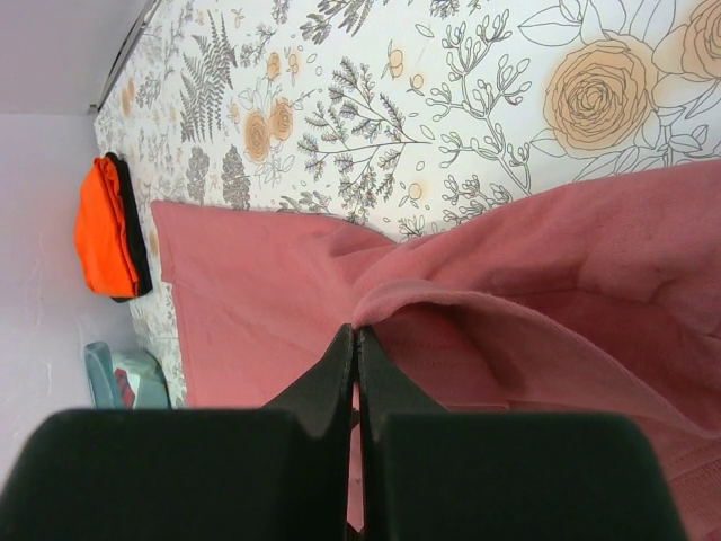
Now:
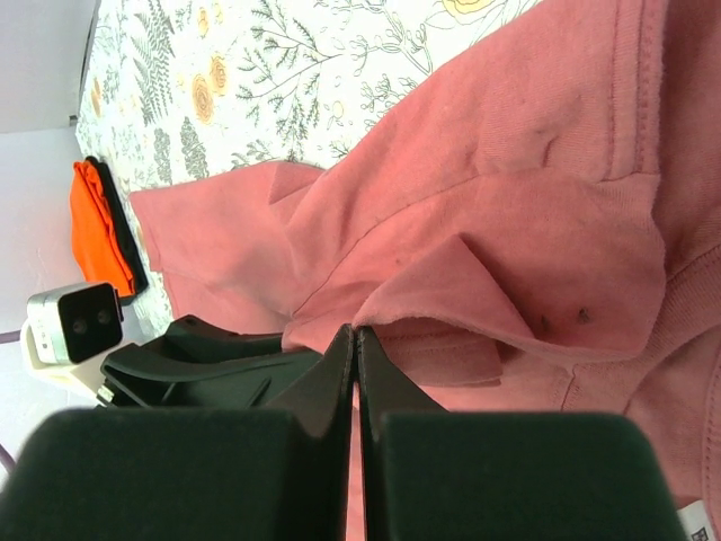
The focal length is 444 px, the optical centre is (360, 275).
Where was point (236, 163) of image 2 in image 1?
[284, 206]
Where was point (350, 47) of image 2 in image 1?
[441, 140]
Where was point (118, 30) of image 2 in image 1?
[169, 44]
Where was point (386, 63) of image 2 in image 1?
[480, 166]
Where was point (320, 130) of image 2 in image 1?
[391, 204]
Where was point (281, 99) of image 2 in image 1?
[350, 163]
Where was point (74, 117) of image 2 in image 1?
[95, 107]
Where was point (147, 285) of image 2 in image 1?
[150, 289]
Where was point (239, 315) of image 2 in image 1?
[258, 346]
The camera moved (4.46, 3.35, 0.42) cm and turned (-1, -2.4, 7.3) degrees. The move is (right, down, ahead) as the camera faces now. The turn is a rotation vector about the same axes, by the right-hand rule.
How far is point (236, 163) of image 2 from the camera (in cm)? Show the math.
In image 1: (284, 206)
Lens distortion: small
With the camera's turn undone = (284, 206) rotated by (1, 2.4, -7.3) degrees = (294, 208)
Parallax in x = 294 − 236 = 58 px
Pixels from centre = 294 − 360 = -66 px
Depth = (focal length × move right − pixels from centre × move ahead) ÷ parallax = (444 × 4.46 − (-66) × 0.42) ÷ 58 = (1980.24 − (-27.72)) ÷ 58 = 2007.96 ÷ 58 = 34.6 cm
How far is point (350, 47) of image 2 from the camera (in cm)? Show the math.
In image 1: (441, 140)
Lens distortion: small
With the camera's turn undone = (441, 140) rotated by (1, 2.4, -7.3) degrees = (442, 120)
Parallax in x = 442 − 350 = 92 px
Pixels from centre = 442 − 360 = 82 px
Depth = (focal length × move right − pixels from centre × move ahead) ÷ parallax = (444 × 4.46 − 82 × 0.42) ÷ 92 = (1980.24 − 34.44) ÷ 92 = 1945.8 ÷ 92 = 21.1 cm
